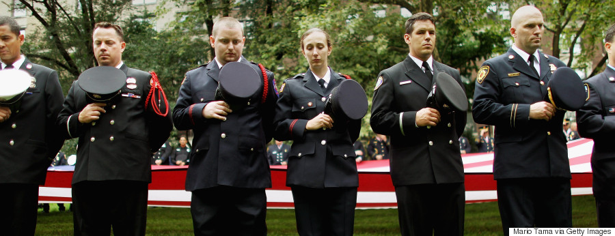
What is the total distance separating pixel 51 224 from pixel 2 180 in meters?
5.75

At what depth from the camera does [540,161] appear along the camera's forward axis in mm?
3635

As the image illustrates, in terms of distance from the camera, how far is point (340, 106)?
349 cm

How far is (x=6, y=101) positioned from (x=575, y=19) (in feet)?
51.1

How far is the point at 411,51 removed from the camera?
4.00 meters

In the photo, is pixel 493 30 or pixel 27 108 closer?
pixel 27 108

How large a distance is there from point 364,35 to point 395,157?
11.4m

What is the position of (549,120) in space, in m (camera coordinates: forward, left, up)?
(3.65, -1.73, -0.02)

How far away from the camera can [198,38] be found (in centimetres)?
1820

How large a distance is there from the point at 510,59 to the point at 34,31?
16964mm

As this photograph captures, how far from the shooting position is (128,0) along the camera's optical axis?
1728 centimetres

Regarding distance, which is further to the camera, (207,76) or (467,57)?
(467,57)

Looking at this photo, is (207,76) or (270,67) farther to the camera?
(270,67)

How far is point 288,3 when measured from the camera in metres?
17.4

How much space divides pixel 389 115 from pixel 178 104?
5.13ft

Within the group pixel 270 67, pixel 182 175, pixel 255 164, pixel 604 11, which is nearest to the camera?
pixel 255 164

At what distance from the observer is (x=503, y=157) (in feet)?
12.3

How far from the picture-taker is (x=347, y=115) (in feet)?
11.5

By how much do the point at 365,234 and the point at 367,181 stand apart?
84 cm

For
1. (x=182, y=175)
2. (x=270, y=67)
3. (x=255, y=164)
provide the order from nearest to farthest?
1. (x=255, y=164)
2. (x=182, y=175)
3. (x=270, y=67)

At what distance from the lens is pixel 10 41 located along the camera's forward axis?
388 cm

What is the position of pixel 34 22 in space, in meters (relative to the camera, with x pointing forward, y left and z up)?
(24.80, 13.29, 4.67)

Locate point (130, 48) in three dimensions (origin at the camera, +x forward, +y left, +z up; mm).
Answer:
(17203, 5989, 2365)
